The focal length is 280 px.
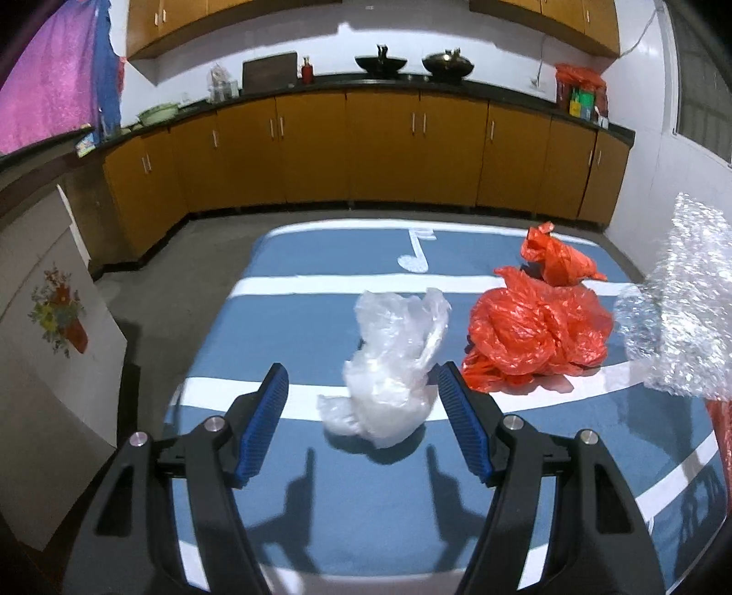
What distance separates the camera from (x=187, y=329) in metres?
0.92

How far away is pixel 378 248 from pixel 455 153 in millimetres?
1332

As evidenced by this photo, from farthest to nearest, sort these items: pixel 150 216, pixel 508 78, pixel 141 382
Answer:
pixel 508 78 > pixel 150 216 > pixel 141 382

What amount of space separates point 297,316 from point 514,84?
2248 millimetres

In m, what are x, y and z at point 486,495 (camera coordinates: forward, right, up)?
(0.126, 0.072, -0.117)

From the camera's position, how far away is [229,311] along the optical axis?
25.5 centimetres

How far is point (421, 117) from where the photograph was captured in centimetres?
121.9

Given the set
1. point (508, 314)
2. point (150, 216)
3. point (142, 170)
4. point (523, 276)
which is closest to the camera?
point (508, 314)

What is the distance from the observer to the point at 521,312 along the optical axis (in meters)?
0.18

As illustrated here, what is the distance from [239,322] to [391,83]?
1.43 meters

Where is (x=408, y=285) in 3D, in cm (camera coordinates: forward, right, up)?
(27.7, 4.3, 1.4)

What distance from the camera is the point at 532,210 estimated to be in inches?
59.03

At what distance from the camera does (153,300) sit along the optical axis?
1043 mm

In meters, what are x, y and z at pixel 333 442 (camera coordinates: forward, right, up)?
(0.160, -0.020, -0.090)

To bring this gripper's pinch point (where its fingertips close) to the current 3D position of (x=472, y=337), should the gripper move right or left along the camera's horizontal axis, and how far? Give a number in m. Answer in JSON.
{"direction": "right", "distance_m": 0.079}

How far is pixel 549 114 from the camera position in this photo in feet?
3.54

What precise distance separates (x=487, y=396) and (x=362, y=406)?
67mm

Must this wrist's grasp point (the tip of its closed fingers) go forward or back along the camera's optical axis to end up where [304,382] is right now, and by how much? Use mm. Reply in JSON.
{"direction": "forward", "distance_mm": 65}

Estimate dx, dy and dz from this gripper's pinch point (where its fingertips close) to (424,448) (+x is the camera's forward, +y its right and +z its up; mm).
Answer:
(24, 38, -58)

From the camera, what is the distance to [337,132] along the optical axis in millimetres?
1292

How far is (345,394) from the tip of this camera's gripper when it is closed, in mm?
66

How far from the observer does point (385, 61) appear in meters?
1.15

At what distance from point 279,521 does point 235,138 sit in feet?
5.62

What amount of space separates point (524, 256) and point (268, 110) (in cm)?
150.7

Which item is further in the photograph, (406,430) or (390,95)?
(390,95)

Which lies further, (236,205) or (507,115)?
(236,205)
